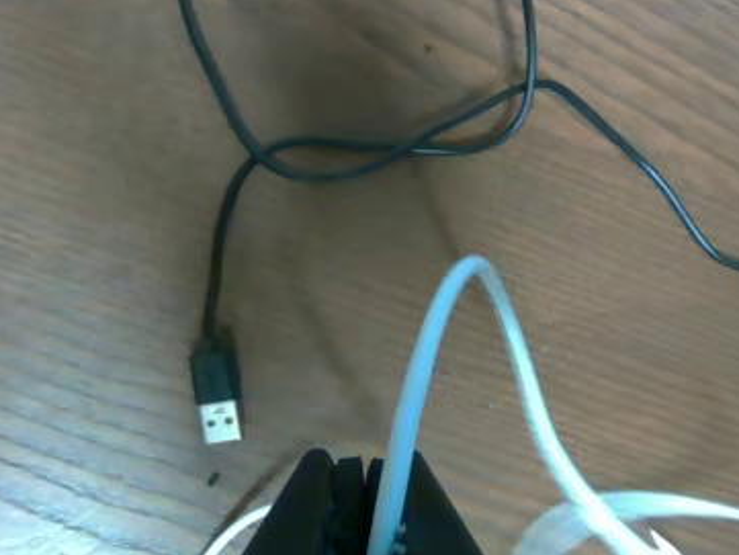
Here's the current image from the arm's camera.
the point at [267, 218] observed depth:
23cm
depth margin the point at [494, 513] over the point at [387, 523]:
16cm
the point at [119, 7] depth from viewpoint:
22cm
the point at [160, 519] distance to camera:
21cm
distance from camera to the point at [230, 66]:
23cm
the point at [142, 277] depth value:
21cm
